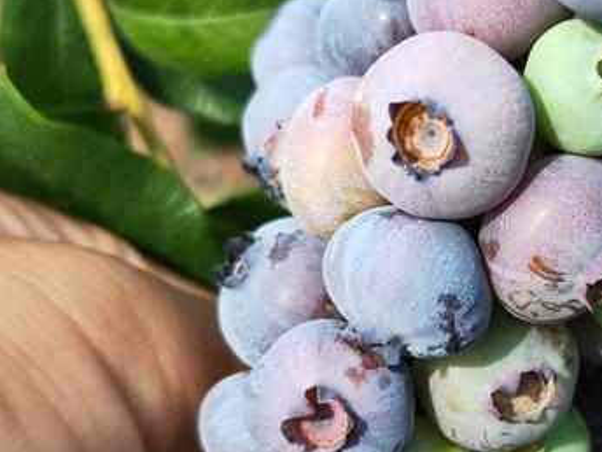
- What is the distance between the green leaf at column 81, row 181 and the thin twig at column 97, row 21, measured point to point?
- Best guess: 0.026 m.
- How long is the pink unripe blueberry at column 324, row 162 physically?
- Approximately 0.014 m.
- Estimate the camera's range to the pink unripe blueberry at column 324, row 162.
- Close to 0.173 m.
